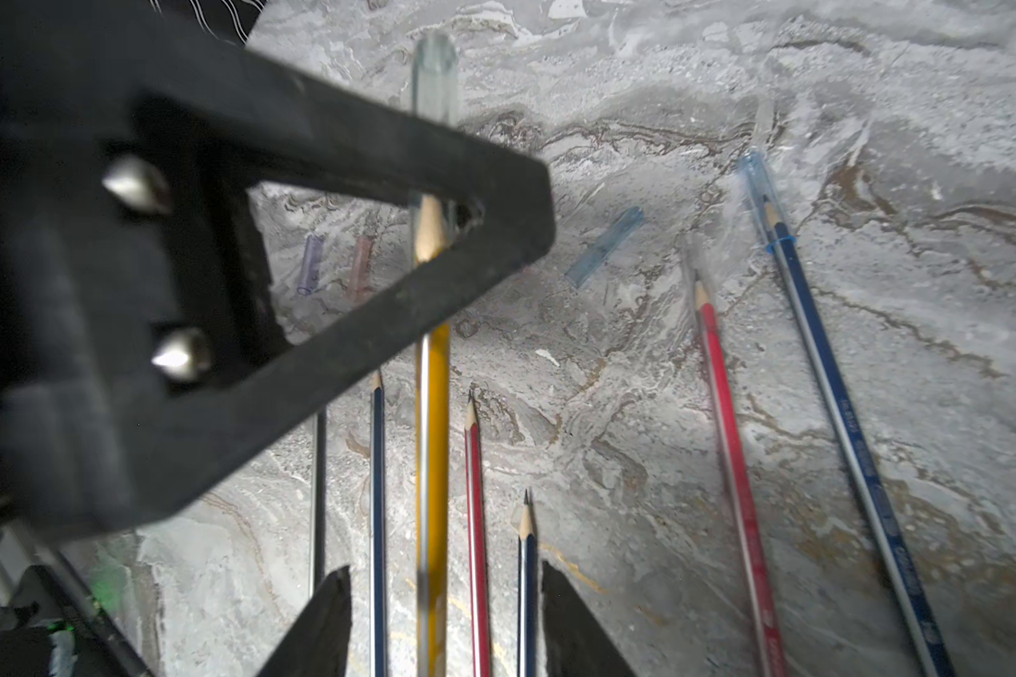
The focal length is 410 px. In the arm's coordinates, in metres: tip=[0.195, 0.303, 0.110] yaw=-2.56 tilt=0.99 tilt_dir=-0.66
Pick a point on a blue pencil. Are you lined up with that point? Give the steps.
Blue pencil: at (882, 521)
Spot straight below the gripper: (450, 596)
Offset right in the image: about 0.111 m
Offset up in the image: about 0.019 m
Image right, in the arm's axes = (cos(yaw), sin(yaw)) = (cos(-2.56), sin(-2.56)) = (-0.836, -0.549)
Image up, in the arm's axes = (-sin(yaw), cos(yaw)) = (0.549, -0.836)
Move = offset right * image right + offset up * image up = 0.111 * (-0.836, -0.549) + 0.019 * (0.549, -0.836) = (-0.082, -0.077) m
New position = tip + move = (0.195, 0.303) + (-0.082, -0.077) = (0.113, 0.226) m
Distance to move = sqrt((-0.082)^2 + (-0.077)^2) = 0.112 m
Lined up (within 0.02 m)? 0.112 >= 0.02, so no
